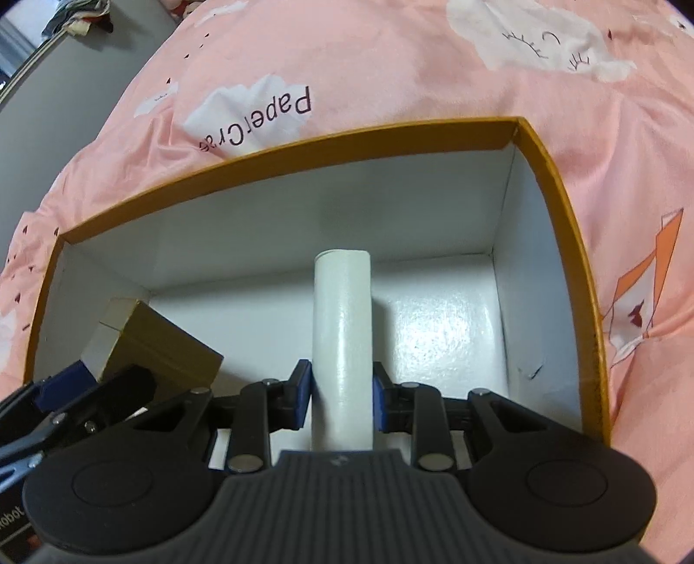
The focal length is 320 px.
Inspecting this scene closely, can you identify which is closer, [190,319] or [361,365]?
[361,365]

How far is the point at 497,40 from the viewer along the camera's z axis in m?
0.220

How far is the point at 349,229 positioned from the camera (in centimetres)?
17.9

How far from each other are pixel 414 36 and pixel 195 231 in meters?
0.229

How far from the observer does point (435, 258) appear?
196mm

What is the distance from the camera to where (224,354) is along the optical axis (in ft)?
0.733

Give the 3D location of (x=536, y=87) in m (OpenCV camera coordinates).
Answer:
(0.145, -0.150, 0.173)

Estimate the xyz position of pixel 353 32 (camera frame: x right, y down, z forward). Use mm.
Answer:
(11, -220, 212)

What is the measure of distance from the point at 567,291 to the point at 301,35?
0.299 m

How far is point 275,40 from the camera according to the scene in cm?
24.5

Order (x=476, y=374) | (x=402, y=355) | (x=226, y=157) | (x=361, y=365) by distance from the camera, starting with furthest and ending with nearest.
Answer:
(x=226, y=157), (x=402, y=355), (x=476, y=374), (x=361, y=365)

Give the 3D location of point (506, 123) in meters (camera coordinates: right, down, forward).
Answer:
(0.065, -0.065, 0.103)

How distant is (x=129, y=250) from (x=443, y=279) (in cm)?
21.5

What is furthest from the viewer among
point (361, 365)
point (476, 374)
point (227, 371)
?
point (227, 371)

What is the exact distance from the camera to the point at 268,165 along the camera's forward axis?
0.436ft

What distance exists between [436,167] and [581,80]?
189 millimetres

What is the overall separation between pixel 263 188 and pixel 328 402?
0.330ft

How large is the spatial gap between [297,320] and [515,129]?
173 mm

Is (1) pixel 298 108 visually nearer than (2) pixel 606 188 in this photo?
No

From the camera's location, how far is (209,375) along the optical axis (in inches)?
5.98

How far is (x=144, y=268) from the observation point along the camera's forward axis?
0.221 m

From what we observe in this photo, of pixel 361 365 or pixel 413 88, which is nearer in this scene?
pixel 361 365

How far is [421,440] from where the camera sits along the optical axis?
6.4 cm
